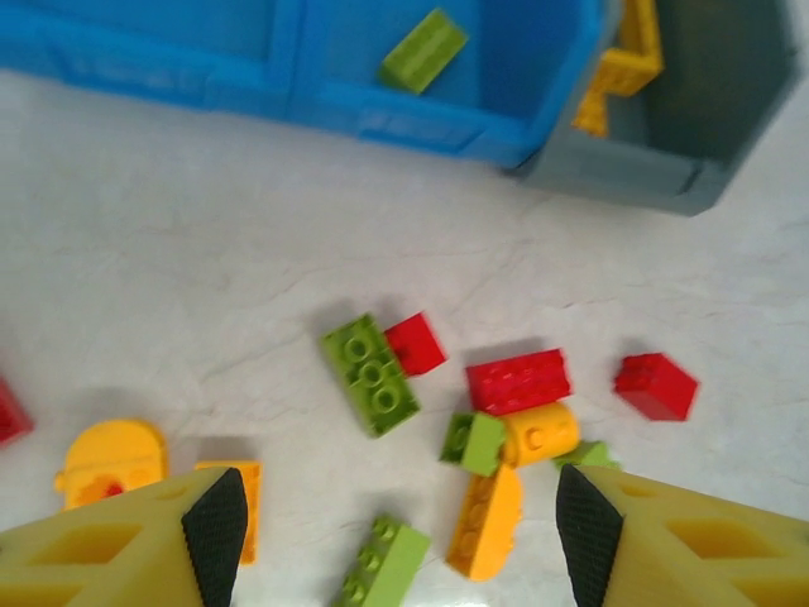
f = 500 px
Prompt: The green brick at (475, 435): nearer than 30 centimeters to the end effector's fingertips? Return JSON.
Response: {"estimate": true}

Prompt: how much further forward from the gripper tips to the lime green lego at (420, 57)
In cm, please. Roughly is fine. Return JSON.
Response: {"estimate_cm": 30}

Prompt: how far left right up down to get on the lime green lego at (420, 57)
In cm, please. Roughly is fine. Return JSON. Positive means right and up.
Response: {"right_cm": 2, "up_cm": 8}

